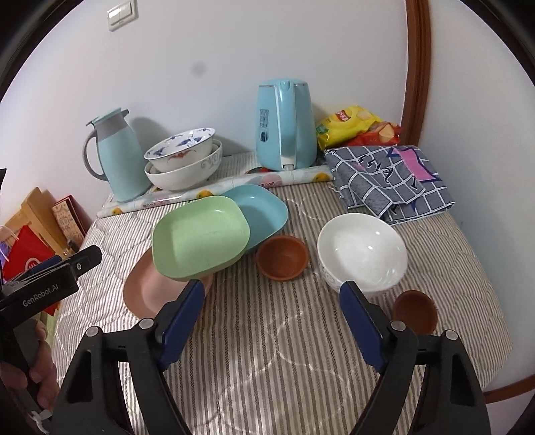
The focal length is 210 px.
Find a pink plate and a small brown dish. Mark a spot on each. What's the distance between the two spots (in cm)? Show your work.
Pink plate: at (147, 288), depth ≈ 27.7 cm
Small brown dish: at (283, 256), depth ≈ 29.5 cm
Difference in the image plane ≈ 22.2 cm
Depth difference = 29.5 - 27.7 = 1.8 cm
Total distance = √(difference in the image plane² + depth difference²) = √(22.2² + 1.8²) = 22.3 cm
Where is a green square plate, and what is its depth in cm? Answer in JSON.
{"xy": [201, 238], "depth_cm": 30.3}
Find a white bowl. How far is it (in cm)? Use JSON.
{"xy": [363, 251], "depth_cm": 27.4}
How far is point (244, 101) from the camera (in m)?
0.457
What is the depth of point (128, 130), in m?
0.375
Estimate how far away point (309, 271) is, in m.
0.287
